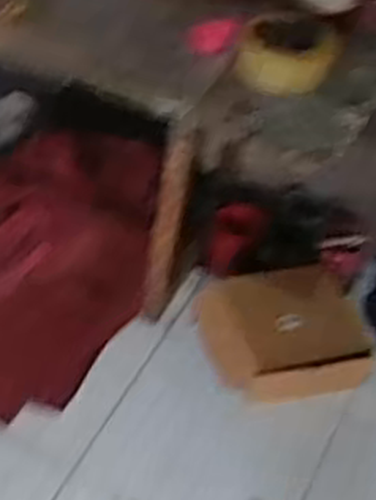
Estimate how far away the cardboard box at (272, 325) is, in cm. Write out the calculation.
Endpoints: (199, 334), (370, 334)
Real size ≈ 35.1 cm
Size in the image = 370 - 199 = 171 px
Focal length ≈ 900 px
Distance = focal length * real size / size in the image = 900 * 35.1 / 171 = 184.7 cm
